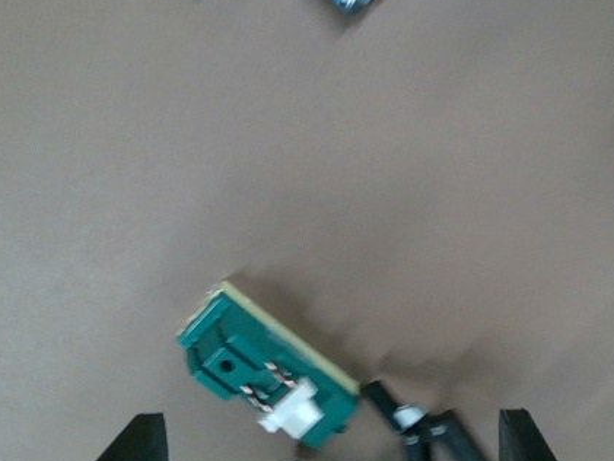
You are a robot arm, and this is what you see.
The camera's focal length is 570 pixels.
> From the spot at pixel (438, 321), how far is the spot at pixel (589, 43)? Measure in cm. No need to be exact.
20 centimetres.
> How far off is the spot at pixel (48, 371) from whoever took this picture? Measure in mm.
400 millimetres.
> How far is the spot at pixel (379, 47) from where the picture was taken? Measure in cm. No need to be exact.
33 centimetres.
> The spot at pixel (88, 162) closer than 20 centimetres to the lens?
Nope.
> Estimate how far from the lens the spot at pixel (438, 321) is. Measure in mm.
380 millimetres.
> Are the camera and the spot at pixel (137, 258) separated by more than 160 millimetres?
Yep.
